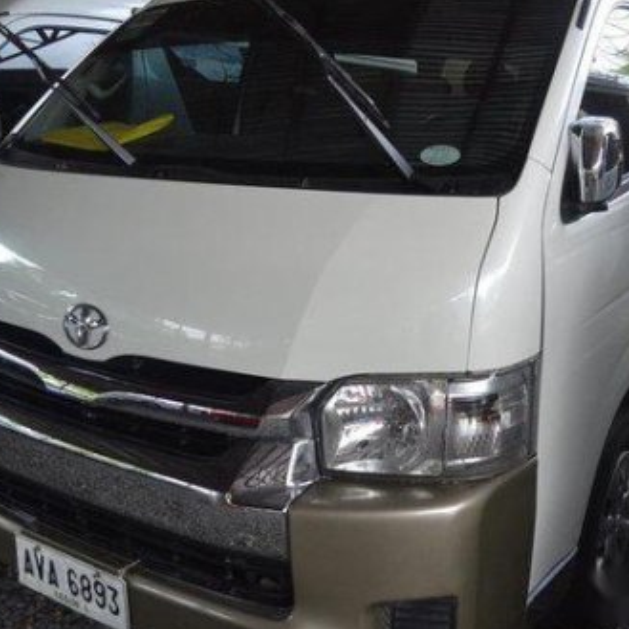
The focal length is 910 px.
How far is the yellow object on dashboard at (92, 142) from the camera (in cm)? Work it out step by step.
Edge pixels: (41, 140), (174, 120)
True size ~ 40.4 cm
Apparent size = sqrt((174 - 41)**2 + (140 - 120)**2) = 134 px
Distance = focal length * true size / apparent size = 910 * 40.4 / 134 = 274.4 cm
